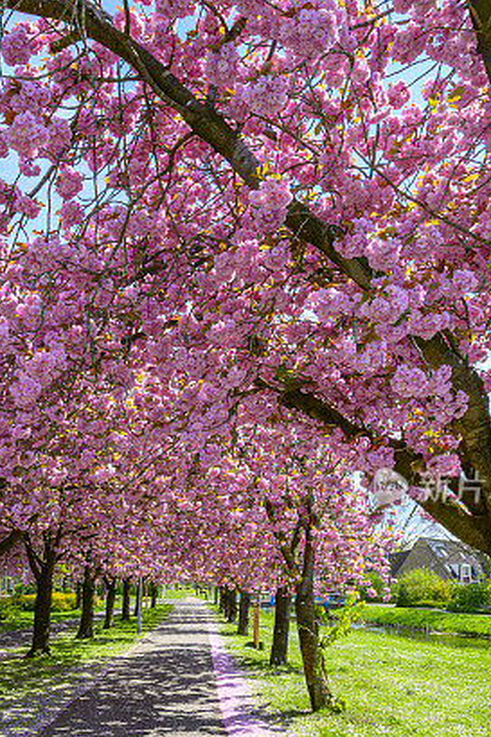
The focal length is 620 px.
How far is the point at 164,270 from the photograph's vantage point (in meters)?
6.92

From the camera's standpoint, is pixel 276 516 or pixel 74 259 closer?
pixel 74 259

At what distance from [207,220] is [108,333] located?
5.62 feet

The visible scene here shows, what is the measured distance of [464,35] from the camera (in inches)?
219

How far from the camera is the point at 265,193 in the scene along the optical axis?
517cm

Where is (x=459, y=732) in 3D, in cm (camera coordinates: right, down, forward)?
(444, 755, 1215)

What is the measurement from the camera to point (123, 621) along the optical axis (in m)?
39.6

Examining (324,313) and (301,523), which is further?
(301,523)

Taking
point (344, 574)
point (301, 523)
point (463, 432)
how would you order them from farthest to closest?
point (344, 574)
point (301, 523)
point (463, 432)

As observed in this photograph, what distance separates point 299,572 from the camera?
1446 centimetres

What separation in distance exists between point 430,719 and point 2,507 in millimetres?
11127

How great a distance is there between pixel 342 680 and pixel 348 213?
1618 cm

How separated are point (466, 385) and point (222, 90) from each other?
3.29 meters

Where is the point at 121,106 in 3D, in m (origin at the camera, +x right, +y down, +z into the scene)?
(-1.05, -2.07, 5.46)

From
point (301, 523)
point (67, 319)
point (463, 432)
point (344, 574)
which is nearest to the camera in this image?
point (463, 432)

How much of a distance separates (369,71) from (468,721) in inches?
525

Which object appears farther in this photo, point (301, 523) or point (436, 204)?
point (301, 523)

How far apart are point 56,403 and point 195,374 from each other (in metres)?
2.37

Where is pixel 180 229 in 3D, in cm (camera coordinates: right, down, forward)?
(-76, -148, 728)

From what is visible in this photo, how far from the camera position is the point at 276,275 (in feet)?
22.4

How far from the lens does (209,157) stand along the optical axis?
7.36 m

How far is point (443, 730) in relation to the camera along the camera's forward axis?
12.1 m

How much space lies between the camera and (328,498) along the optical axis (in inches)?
590
